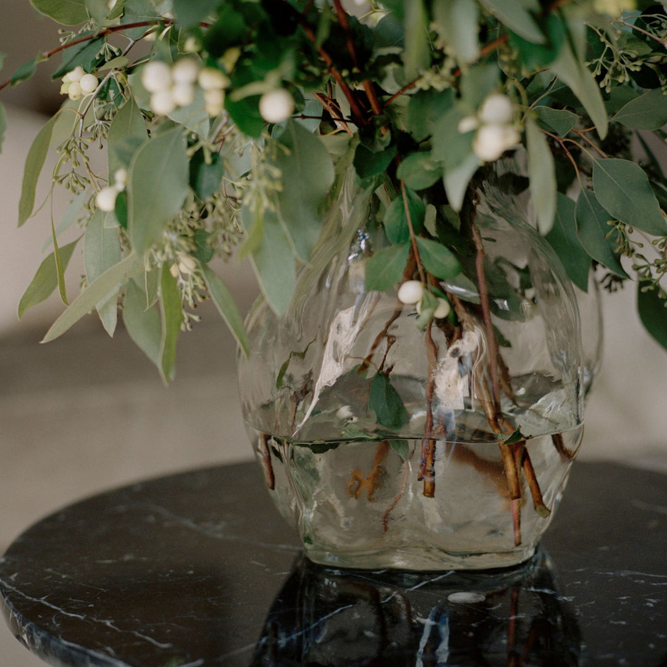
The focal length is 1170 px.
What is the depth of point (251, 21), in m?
0.438
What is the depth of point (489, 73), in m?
0.428
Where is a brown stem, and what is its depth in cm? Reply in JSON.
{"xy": [486, 314], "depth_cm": 55.2}
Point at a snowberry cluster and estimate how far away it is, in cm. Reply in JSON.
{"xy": [492, 127], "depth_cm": 41.5}
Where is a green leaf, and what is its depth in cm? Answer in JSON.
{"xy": [302, 186], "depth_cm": 48.1}
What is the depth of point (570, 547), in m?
0.658
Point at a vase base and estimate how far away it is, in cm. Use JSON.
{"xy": [422, 559], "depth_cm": 59.6}
